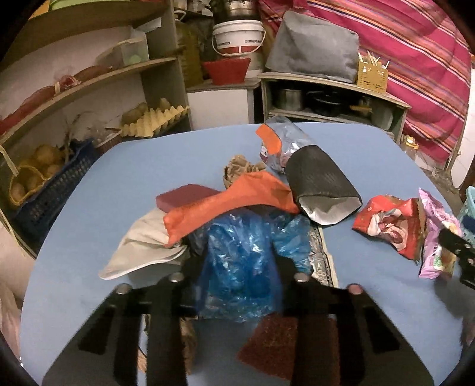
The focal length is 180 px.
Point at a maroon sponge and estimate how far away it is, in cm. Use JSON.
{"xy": [184, 197], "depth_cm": 19.9}
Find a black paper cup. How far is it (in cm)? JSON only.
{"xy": [321, 184], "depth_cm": 15.2}
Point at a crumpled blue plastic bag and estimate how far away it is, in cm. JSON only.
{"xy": [240, 252], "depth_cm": 10.3}
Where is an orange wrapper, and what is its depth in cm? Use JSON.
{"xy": [225, 204], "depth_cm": 12.1}
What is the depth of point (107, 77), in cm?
35.9
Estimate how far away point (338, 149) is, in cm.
27.3
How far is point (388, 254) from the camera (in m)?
0.133
